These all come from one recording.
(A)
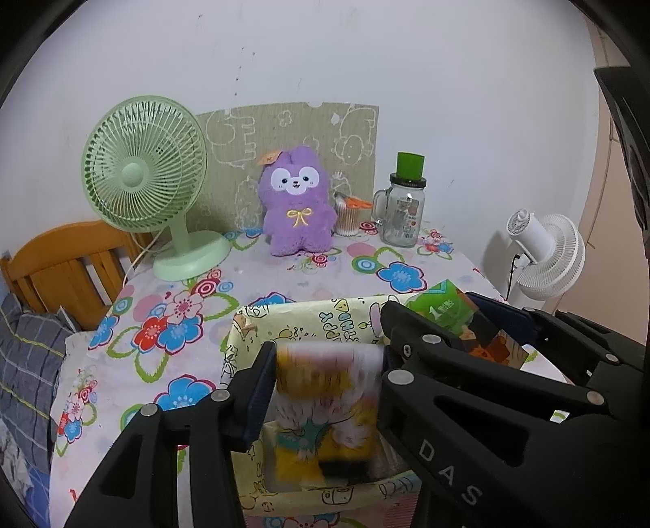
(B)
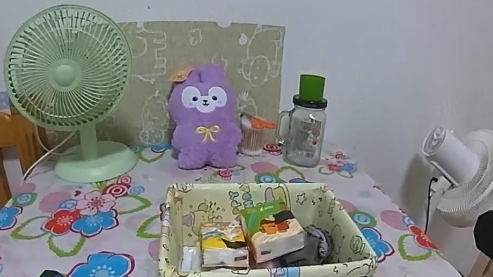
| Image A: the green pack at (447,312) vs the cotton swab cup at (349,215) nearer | The green pack |
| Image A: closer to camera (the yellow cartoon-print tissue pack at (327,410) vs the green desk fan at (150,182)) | The yellow cartoon-print tissue pack |
